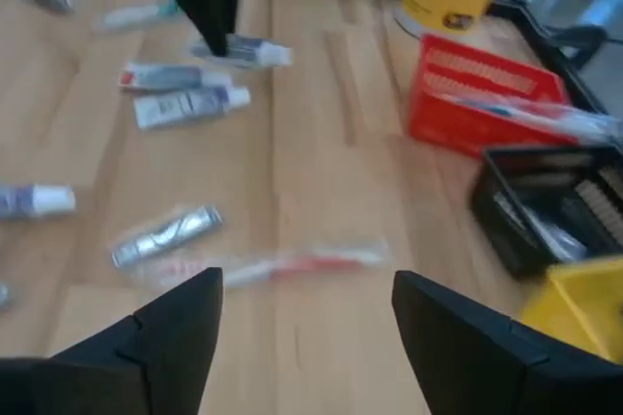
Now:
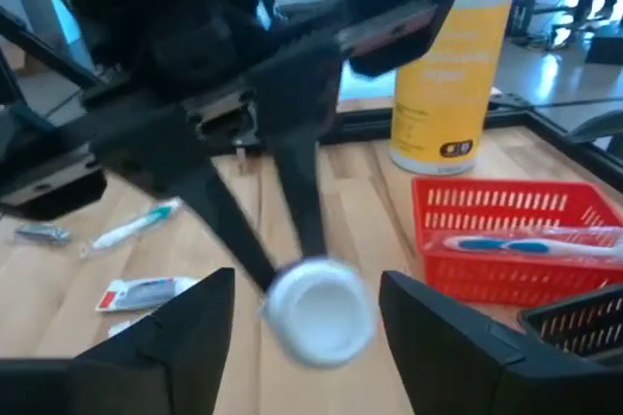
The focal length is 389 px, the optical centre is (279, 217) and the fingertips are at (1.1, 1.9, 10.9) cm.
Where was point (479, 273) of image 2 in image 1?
[458, 118]
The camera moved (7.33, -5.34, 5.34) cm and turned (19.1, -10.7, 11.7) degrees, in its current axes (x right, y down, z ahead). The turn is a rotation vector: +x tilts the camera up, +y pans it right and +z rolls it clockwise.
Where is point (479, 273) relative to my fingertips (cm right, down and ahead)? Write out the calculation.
Same point in image 1: (458, 118)
Lens distortion: small
Corrected for the turn = (458, 118) rotated by (-19.1, 10.7, -11.7) degrees = (531, 202)
Shift in y = 202 − 273 = -71 px
Pixels from centre = 202 − 217 = -15 px
Depth = (focal length × move down − pixels from centre × move ahead) ÷ shift = (389 × (-5.34) − (-15) × 5.34) ÷ (-71) = (-2077.26 − (-80.1)) ÷ (-71) = -1997.16 ÷ (-71) = 28.1 cm
Right of the camera = (x − centre x) × depth ÷ focal length = (479 − 279) × 28.1 ÷ 389 = 14.4 cm
Down from the camera = (y − centre y) × depth ÷ focal length = (273 − 217) × 28.1 ÷ 389 = 4.0 cm
Offset = (right, down, depth) − fingertips = (14.4, 4.0, 28.1) − (1.1, 1.9, 10.9) = (13.3, 2.1, 17.2) cm
Would the fingertips close on that exact spot? no
